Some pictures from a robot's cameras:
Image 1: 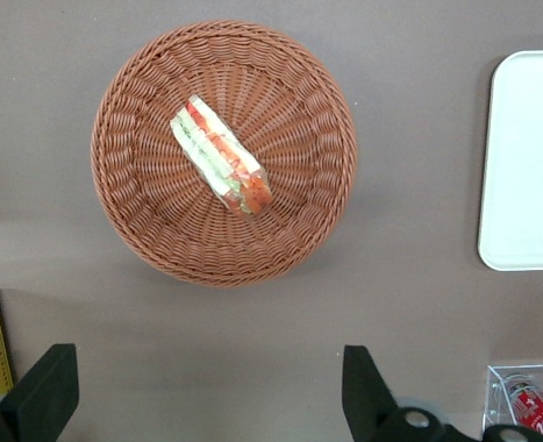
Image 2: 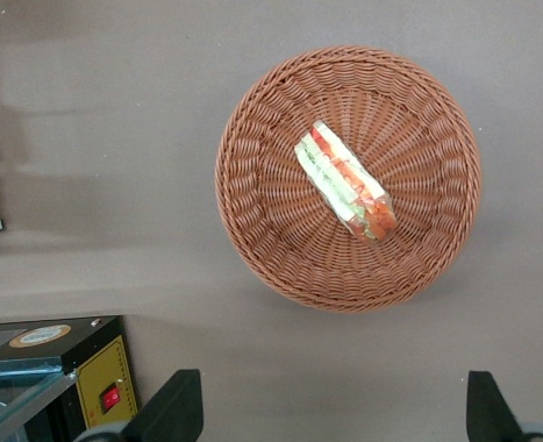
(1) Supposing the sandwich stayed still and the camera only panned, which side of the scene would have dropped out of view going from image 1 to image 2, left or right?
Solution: right
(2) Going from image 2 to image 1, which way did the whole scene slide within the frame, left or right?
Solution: left
